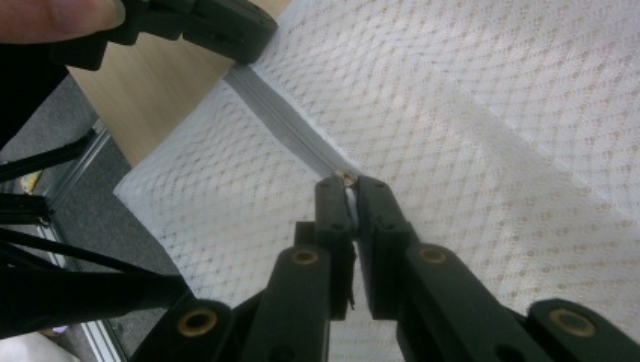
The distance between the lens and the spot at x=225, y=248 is seventeen centimetres.
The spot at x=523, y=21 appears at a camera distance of thirteen centimetres.
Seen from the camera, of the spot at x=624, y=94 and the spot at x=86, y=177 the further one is the spot at x=86, y=177.
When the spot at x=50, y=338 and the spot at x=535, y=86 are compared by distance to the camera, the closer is the spot at x=535, y=86.
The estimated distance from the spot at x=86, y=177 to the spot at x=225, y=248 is one hundred twenty-three centimetres.
